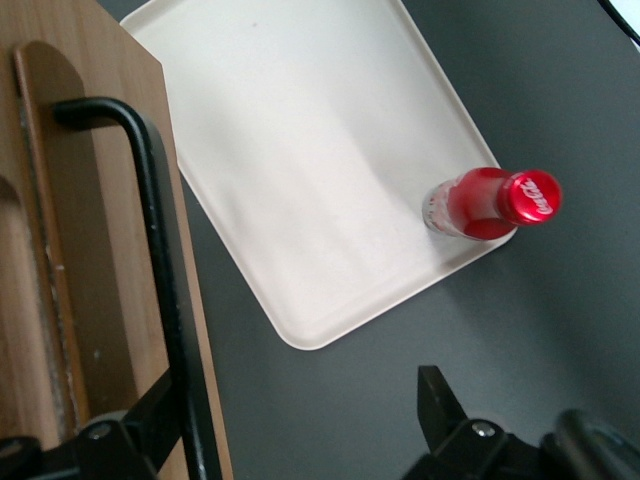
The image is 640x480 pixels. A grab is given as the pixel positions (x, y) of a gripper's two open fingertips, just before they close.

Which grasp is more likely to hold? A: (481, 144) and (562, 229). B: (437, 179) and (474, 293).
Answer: A

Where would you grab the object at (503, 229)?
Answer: [[482, 250], [540, 153]]

